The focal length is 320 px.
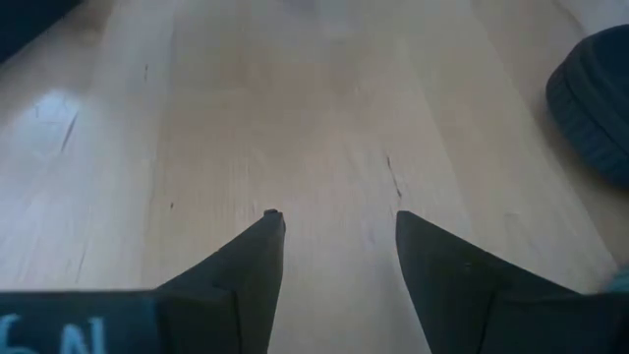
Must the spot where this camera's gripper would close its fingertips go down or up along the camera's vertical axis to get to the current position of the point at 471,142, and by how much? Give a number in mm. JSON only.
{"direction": "up", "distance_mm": 34}

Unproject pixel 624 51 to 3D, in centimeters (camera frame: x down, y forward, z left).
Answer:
(-4.7, 11.9, -11.7)

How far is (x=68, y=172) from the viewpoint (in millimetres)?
155

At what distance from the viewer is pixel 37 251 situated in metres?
0.137

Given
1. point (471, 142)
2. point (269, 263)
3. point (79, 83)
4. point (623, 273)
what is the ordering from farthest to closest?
1. point (79, 83)
2. point (471, 142)
3. point (623, 273)
4. point (269, 263)

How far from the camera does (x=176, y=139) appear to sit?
6.21 inches

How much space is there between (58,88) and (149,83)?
5.7 centimetres

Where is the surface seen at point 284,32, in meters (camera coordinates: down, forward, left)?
(-0.084, 0.186, 0.017)

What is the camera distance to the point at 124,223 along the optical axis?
0.456 feet

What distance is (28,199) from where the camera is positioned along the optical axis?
150 mm

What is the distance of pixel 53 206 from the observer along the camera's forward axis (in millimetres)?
147

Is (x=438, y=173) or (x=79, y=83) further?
(x=79, y=83)

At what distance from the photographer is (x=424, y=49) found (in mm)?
169

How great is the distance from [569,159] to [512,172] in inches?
0.99

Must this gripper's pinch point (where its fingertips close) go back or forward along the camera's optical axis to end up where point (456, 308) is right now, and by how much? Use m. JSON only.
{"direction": "back", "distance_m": 0.040}

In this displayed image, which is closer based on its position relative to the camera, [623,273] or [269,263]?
[269,263]

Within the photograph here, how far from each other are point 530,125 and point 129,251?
0.184 meters

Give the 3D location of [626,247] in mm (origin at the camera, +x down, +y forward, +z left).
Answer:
(26, 115, -114)

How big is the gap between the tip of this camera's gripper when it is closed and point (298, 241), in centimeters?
2.7

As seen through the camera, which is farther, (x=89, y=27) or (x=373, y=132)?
(x=89, y=27)

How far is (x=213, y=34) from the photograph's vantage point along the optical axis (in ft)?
0.628

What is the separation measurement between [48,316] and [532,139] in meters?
0.166

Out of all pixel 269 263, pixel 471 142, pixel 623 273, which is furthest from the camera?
pixel 471 142

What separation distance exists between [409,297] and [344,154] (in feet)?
0.212

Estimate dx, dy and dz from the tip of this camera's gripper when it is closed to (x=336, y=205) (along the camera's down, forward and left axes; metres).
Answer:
(-0.006, 0.024, 0.001)

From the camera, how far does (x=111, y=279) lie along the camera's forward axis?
128 millimetres

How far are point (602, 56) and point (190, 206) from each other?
175mm
